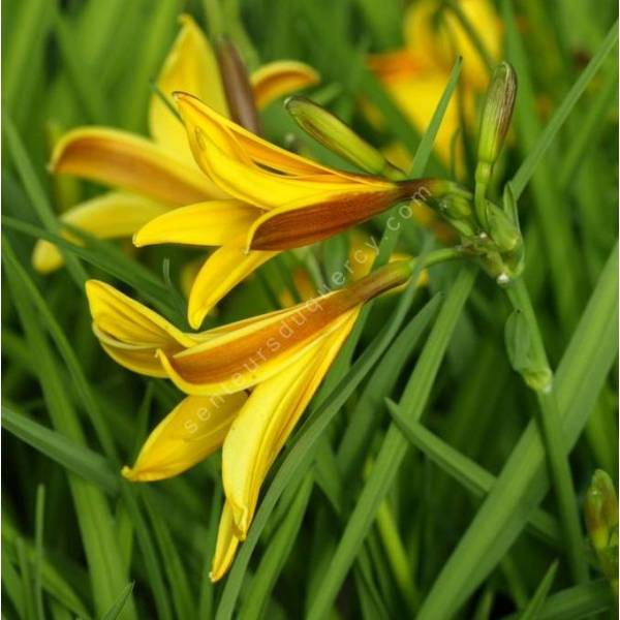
Can you estimate how wide the daylily bloom at [226, 384] actually is?
a: 2.8cm
b: 5.4cm
b: 5.4cm

I need the width of the green stem at [552, 437].
0.4cm.

What's the depth of the daylily bloom at [226, 384] in this frame?
a: 310.6cm
b: 157.8cm
c: 80.1cm
d: 40.7cm
d: 40.7cm

Quick check: width of the brown-tipped petal at [272, 338]?
1.1cm.

which is nearer, the brown-tipped petal at [272, 338] or the blade of grass at [80, 488]
a: the brown-tipped petal
b: the blade of grass
a: the brown-tipped petal

how far the green leaf at [530, 455] from the daylily bloom at [226, 384]
a: 13.2cm
b: 9.3cm
b: 9.3cm

